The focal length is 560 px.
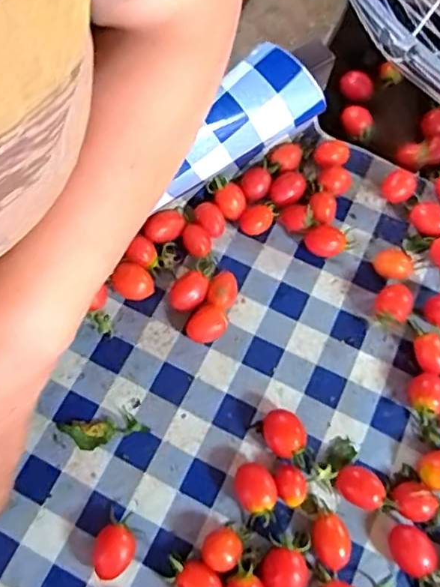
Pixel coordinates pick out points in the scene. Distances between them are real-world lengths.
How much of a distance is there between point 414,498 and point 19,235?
298 millimetres

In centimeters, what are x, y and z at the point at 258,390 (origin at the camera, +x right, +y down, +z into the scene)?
(2.6, 6.9, 40.4)

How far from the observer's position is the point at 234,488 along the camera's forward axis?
380 millimetres

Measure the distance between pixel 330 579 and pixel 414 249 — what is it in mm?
254

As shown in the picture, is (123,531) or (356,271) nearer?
(123,531)

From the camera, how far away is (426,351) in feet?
1.360

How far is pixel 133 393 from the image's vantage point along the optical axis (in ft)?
1.292

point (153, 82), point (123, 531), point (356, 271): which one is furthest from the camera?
point (356, 271)

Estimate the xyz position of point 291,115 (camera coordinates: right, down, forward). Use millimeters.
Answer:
(48, -121, 378)

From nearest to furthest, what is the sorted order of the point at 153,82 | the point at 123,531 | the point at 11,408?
the point at 153,82, the point at 11,408, the point at 123,531

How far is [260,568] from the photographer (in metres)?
0.352

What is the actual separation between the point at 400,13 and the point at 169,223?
1.053 feet

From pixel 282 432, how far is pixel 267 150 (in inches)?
8.92

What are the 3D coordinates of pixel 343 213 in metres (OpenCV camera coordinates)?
(0.102, -0.067, 0.471)

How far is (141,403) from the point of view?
1.286ft

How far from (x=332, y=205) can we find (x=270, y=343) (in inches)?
4.85

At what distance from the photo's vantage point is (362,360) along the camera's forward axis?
42.1cm

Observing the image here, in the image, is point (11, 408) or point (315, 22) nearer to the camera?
point (11, 408)

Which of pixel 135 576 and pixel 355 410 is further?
pixel 355 410

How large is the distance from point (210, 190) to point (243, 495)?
0.225 metres

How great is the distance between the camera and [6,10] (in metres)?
0.162

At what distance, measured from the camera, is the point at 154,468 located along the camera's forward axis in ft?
1.237

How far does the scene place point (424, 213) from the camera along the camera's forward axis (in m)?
0.457
